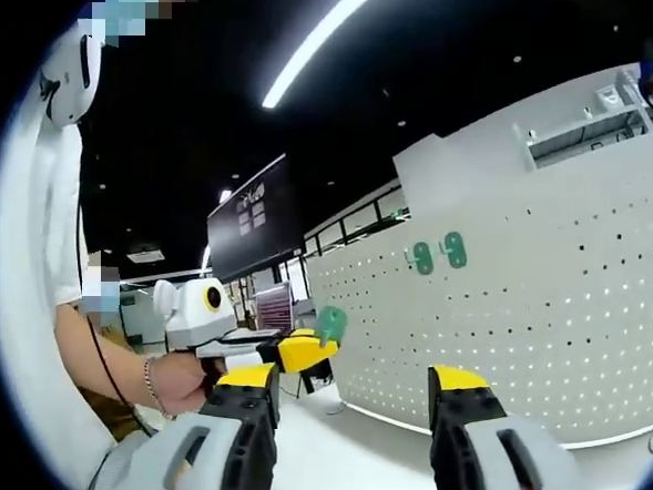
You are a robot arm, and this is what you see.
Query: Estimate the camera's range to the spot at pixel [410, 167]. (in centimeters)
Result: It's roughly 290.7 centimeters from the lens.
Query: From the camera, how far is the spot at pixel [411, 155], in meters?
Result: 2.888 meters, roughly.
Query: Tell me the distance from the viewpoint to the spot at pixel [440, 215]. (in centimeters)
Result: Around 27.1 centimeters.
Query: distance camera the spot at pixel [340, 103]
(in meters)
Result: The camera is 2.245 meters from the spot at pixel [340, 103].
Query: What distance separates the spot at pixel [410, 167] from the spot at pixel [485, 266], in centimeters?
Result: I'd say 303.7 centimeters.
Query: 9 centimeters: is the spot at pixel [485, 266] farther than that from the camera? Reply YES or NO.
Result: YES
